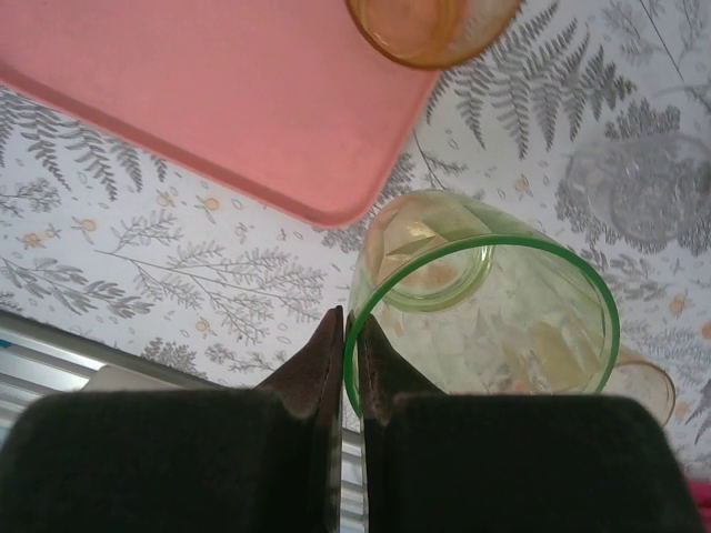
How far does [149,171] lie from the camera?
0.30m

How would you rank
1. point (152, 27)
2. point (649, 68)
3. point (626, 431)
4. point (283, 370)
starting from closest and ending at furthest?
1. point (626, 431)
2. point (283, 370)
3. point (152, 27)
4. point (649, 68)

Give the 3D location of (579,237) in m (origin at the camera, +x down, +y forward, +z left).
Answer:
(-0.021, 0.330, -0.168)

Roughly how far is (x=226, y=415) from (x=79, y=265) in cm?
34.2

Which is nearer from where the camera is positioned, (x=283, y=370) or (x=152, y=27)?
(x=283, y=370)

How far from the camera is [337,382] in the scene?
0.09 meters

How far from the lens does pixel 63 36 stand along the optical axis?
0.27m

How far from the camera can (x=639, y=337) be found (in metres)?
0.36

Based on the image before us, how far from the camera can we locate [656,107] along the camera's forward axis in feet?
0.99

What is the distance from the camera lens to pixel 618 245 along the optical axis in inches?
13.18

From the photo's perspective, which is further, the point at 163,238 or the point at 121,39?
the point at 163,238

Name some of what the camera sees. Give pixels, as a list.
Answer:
- clear tumbler [643, 194]
- green glass [489, 322]

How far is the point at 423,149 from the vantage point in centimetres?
30.3

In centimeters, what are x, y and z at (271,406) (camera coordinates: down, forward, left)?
(1.3, 3.9, 0.8)

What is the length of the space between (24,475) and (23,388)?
1.339 feet

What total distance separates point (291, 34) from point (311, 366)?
0.25m

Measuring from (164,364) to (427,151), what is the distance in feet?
0.85

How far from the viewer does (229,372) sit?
0.35 meters
